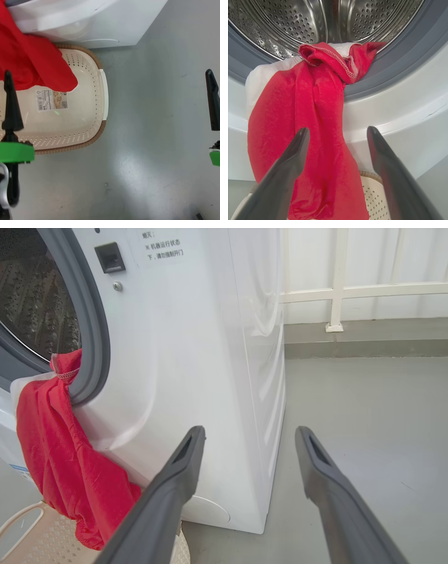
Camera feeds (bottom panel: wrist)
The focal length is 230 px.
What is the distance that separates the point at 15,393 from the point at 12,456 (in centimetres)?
23.3

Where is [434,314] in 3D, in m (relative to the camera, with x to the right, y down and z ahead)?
(0.925, -0.364, 0.932)

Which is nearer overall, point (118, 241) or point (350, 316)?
point (118, 241)

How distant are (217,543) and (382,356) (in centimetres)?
91.9

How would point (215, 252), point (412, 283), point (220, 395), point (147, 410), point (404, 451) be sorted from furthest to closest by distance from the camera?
1. point (412, 283)
2. point (404, 451)
3. point (147, 410)
4. point (220, 395)
5. point (215, 252)

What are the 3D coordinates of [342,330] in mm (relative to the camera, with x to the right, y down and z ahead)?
(524, -293, 988)

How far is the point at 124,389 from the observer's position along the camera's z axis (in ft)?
0.978

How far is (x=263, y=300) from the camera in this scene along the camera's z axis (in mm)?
344

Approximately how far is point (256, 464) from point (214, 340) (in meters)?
0.199

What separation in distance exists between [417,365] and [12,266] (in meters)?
1.223

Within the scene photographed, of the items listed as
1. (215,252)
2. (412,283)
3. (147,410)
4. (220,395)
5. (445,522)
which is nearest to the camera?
(215,252)

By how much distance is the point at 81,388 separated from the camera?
0.315 m

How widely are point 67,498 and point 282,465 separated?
432 mm

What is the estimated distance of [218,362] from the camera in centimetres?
21.2

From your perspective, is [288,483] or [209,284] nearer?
[209,284]

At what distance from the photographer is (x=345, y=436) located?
0.583 metres

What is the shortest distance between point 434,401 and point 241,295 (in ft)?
2.405

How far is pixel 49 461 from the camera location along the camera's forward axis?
35.0cm

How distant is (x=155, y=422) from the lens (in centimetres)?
28.8

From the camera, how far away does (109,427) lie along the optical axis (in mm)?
351

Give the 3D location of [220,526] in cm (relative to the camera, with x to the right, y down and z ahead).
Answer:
(-0.9, 24.7, 41.3)

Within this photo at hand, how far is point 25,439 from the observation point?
36.3 cm

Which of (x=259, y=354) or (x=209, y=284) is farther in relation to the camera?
(x=259, y=354)
